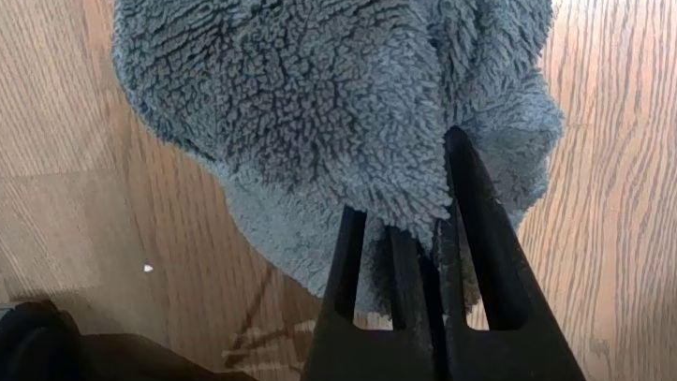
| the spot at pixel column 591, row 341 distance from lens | 55 centimeters |
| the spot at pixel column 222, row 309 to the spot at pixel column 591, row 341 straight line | 33 centimeters |
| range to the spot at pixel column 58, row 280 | 54 centimeters |
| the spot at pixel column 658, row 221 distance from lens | 49 centimeters |
